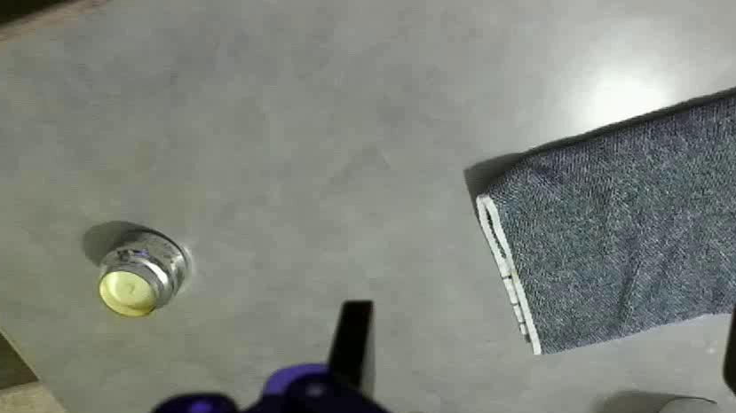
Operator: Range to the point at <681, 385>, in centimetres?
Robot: 74.2 centimetres
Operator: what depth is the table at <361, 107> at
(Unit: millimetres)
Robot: 618 millimetres
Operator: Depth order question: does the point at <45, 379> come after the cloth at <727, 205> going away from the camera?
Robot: yep
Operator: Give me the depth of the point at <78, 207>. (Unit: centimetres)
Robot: 71.2 centimetres
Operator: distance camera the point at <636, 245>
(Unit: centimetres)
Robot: 63.0 centimetres
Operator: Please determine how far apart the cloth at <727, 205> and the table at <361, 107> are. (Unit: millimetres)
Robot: 358 millimetres
